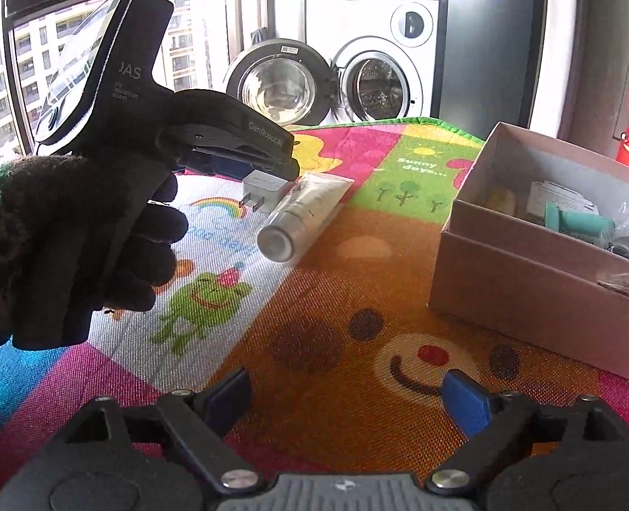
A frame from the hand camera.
Which lies at the greater depth: the spot at <218, 319> or the spot at <545, 53>?
A. the spot at <218, 319>
B. the spot at <545, 53>
Answer:
B. the spot at <545, 53>
From where this photo was taken, how far away is the spot at <391, 126>?
A. 32.1 centimetres
B. 22.8 centimetres
C. 45.0 centimetres
Answer:
C. 45.0 centimetres
depth from camera for the spot at <348, 31>
A. 130.8 centimetres
B. 81.4 centimetres
Answer:
A. 130.8 centimetres
Between the spot at <459, 3> and the spot at <144, 372>, what's the distance?
A. 131.6 centimetres
B. 465.5 centimetres
C. 247.6 centimetres
D. 875.4 centimetres
Answer:
A. 131.6 centimetres
Work out whether the spot at <438, 68> or the spot at <144, 372> is the more distant one.
A. the spot at <144, 372>
B. the spot at <438, 68>
Answer:
B. the spot at <438, 68>
How far back from the lens is the spot at <459, 3>?
A. 42.6 centimetres
B. 91.5 centimetres
C. 19.8 centimetres
Answer:
B. 91.5 centimetres
If you stretched a string from the spot at <348, 31> straight to the spot at <391, 126>, how long would it be?
A. 116.4 centimetres
B. 39.6 centimetres
C. 23.1 centimetres
D. 67.9 centimetres
Answer:
A. 116.4 centimetres
